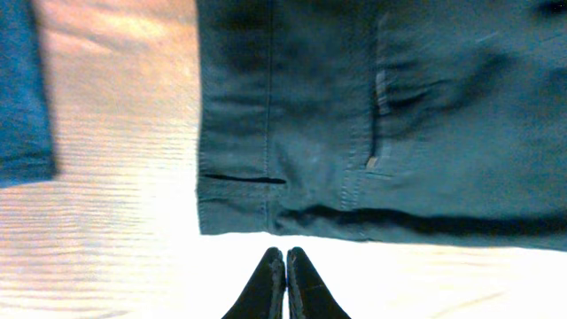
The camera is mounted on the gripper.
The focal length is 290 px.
Pixel (x=102, y=24) lies at roughly 161 mm from the camera.
From the viewpoint of this photo, pixel (x=532, y=55) is 177 mm away.
The scene depth at pixel (x=270, y=117) is 174 mm.
Depth comparison of pixel (x=229, y=52) and pixel (x=401, y=228): the farther is pixel (x=401, y=228).
The Euclidean distance from pixel (x=401, y=228) to pixel (x=229, y=52) measures 161 mm.
The photo places pixel (x=48, y=45) at a depth of 162 mm.
The segment joining pixel (x=48, y=45) and pixel (x=532, y=55) has a length of 288 mm.
